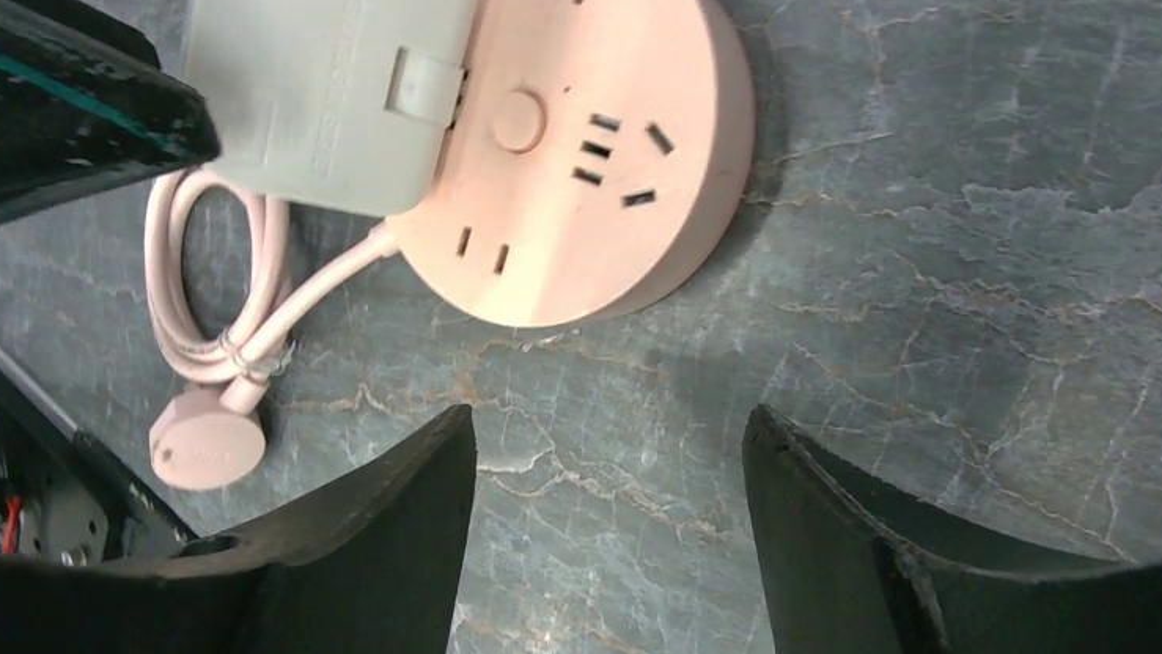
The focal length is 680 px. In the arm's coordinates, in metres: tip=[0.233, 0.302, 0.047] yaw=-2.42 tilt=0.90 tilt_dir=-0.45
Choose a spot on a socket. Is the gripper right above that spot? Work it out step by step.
Socket: pixel (582, 169)
Where the gripper would land: (675, 392)
Gap right in the picture ~ -0.011 m
Gap up in the picture ~ 0.056 m
Picture right, in the arm's axes = (cos(yaw), sin(yaw)) = (cos(-2.42), sin(-2.42)) = (-0.751, -0.661)
Picture up, in the arm's axes = (-sin(yaw), cos(yaw)) = (0.661, -0.751)
Move = gap right * picture right + gap up * picture up = -0.011 * (-0.751, -0.661) + 0.056 * (0.661, -0.751) = (0.045, -0.035) m
New position = tip + move = (0.233, 0.302) + (0.045, -0.035) = (0.278, 0.267) m
Length of the move = sqrt(0.045**2 + (-0.035)**2) = 0.057 m
Lined up (within 0.02 m)? 0.057 >= 0.02, so no
